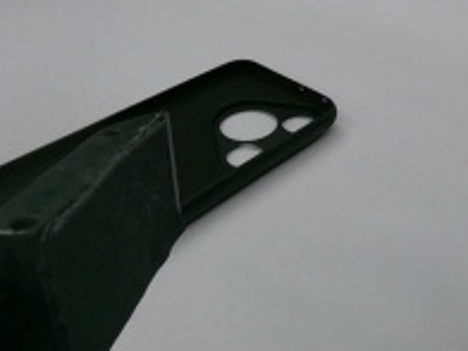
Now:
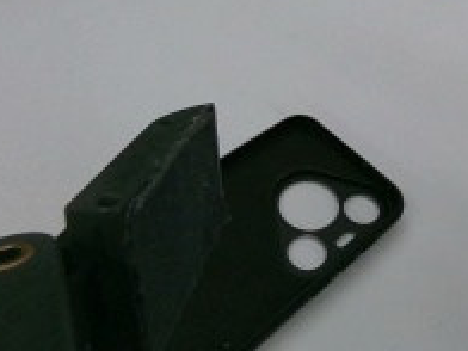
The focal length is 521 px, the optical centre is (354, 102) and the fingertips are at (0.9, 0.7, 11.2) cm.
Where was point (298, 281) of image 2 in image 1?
[234, 175]
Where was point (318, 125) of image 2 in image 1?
[260, 66]
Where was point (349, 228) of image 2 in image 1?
[285, 135]
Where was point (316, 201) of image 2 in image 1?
[256, 122]
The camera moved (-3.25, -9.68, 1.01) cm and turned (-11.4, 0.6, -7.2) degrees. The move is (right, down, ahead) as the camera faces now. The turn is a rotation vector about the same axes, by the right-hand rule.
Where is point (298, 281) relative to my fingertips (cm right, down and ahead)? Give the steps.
Same point in image 1: (234, 175)
Lens distortion: small
Corrected for the turn = (234, 175) rotated by (11.4, -0.6, 7.2) degrees = (227, 55)
Disparity in y = 55 - 281 = -226 px
Pixels from centre = 55 - 102 = -47 px
Depth = (focal length × move down - pixels from centre × move ahead) / disparity = (521 × (-9.68) - (-47) × 1.01) / (-226) = (-5043.28 - (-47.47)) / (-226) = -4995.81 / (-226) = 22.1 cm
Right of the camera = (x - centre x) × depth / focal length = (298 - 354) × 22.1 / 521 = -2.4 cm
Down from the camera = (y - centre y) × depth / focal length = (281 - 102) × 22.1 / 521 = 7.6 cm
Offset = (right, down, depth) - fingertips = (-2.4, 7.6, 22.1) - (0.9, 0.7, 11.2) = (-3.3, 6.9, 10.9) cm
Would the fingertips close on that exact spot? no
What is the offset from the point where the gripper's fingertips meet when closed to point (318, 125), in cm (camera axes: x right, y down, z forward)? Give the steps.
Same point in image 1: (260, 66)
Lens distortion: small
Corrected for the turn = (260, 66) rotated by (11.4, -0.6, 7.2) degrees = (263, -53)
Disparity in y = -53 - 125 = -178 px
Pixels from centre = -53 - 102 = -155 px
Depth = (focal length × move down - pixels from centre × move ahead) / disparity = (521 × (-9.68) - (-155) × 1.01) / (-178) = (-5043.28 - (-156.55)) / (-178) = -4886.73 / (-178) = 27.5 cm
Right of the camera = (x - centre x) × depth / focal length = (318 - 354) × 27.5 / 521 = -1.9 cm
Down from the camera = (y - centre y) × depth / focal length = (125 - 102) × 27.5 / 521 = 1.2 cm
Offset = (right, down, depth) - fingertips = (-1.9, 1.2, 27.5) - (0.9, 0.7, 11.2) = (-2.8, 0.5, 16.3) cm
Would the fingertips close on that exact spot? no
